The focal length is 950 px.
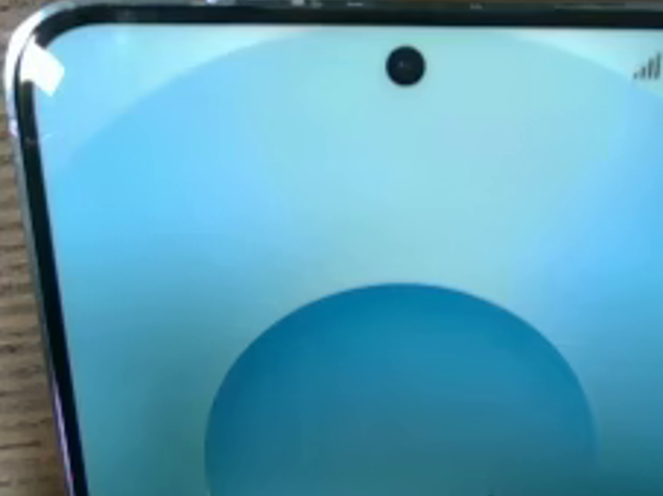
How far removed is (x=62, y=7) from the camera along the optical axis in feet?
0.29

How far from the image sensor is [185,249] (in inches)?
3.65

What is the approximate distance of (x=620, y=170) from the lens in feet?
0.29

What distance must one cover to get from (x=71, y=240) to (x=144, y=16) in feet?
0.07

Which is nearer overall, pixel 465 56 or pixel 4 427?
pixel 465 56

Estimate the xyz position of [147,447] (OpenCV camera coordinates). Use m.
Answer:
(-0.019, 0.022, 0.102)

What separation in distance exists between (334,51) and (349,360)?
31 mm

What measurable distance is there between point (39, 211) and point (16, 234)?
1.0cm

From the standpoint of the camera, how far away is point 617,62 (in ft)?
0.28

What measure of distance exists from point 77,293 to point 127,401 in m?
0.01

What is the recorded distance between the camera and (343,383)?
9.8 centimetres

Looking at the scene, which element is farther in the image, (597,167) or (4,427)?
(4,427)

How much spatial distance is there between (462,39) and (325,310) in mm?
30

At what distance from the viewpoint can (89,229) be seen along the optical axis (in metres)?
0.09

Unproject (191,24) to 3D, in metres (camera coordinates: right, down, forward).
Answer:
(-0.012, -0.020, 0.087)

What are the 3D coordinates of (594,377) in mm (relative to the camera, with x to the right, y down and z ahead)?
(28, 14, 97)

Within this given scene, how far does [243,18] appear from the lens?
0.09m

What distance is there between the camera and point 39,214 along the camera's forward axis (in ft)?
0.31

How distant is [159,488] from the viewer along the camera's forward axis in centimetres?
10.4
